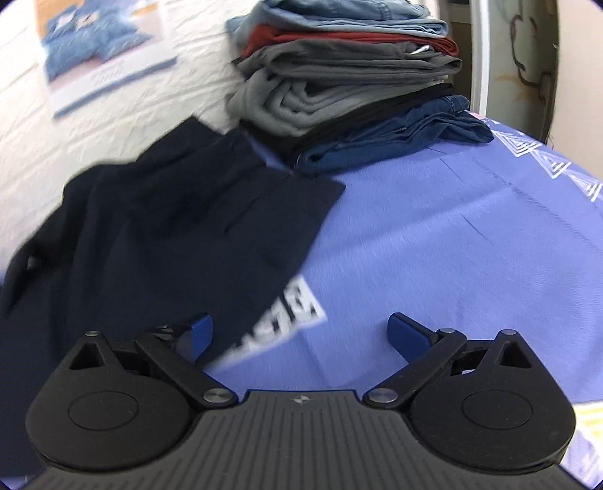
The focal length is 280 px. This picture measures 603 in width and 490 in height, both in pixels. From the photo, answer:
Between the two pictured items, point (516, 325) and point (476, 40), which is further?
point (476, 40)

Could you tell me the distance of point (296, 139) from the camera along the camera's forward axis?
242 mm

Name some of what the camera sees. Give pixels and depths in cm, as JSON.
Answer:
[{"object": "pants", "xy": [180, 233], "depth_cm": 19.8}, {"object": "wall poster", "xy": [101, 53], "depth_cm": 21.1}]

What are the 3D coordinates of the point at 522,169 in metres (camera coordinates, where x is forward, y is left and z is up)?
(0.236, -0.246, 0.090)

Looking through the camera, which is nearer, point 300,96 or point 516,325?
point 516,325

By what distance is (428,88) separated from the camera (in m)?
0.265

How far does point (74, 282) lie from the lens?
0.522 ft

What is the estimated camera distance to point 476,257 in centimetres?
16.9

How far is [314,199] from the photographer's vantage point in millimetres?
216

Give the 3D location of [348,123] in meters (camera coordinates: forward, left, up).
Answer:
(0.246, -0.043, 0.119)

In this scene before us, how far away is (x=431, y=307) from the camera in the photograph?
0.150 m

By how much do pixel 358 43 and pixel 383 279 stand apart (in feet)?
0.692

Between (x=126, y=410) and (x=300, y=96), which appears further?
(x=300, y=96)

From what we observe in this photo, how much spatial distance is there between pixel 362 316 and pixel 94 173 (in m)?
0.257

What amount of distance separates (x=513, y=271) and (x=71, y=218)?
0.348m

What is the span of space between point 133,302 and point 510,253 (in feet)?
0.853

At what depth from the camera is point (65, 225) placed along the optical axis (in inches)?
6.98

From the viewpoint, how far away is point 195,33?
0.817 feet
